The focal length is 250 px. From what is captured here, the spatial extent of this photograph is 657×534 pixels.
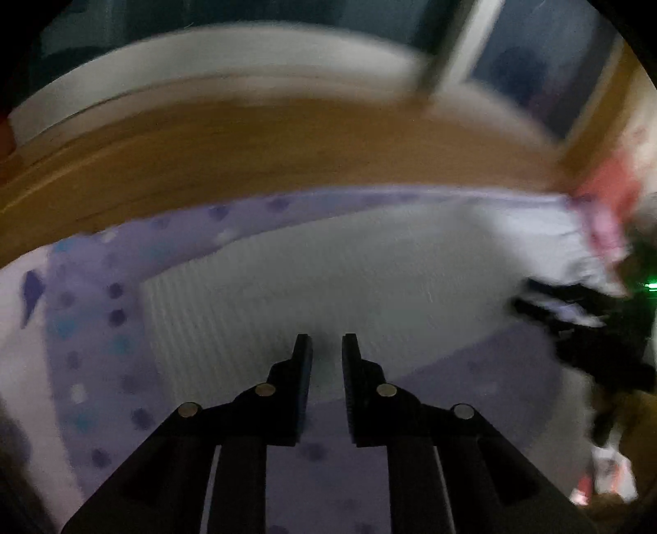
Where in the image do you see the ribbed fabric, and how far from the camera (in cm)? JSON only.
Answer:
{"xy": [329, 279], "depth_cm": 18.0}

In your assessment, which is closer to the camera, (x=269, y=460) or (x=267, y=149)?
(x=269, y=460)

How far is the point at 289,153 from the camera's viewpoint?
0.206m

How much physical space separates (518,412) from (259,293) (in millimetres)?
240

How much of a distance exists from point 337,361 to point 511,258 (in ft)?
0.784

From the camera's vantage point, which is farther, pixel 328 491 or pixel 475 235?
pixel 475 235

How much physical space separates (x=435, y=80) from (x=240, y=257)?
1.233 ft

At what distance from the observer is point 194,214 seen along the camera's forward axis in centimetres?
17.6

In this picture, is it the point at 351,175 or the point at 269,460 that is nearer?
the point at 269,460

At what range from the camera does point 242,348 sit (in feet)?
0.468

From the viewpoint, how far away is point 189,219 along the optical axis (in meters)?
0.173

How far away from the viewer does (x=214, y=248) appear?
16.9 cm

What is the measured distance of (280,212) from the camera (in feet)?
0.652

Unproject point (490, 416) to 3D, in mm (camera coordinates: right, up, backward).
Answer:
(129, -111, -148)

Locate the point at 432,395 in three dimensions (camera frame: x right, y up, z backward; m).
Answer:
(0.073, -0.082, -0.152)

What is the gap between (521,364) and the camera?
0.178m

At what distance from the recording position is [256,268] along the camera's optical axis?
6.72 inches

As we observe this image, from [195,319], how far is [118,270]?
0.249ft
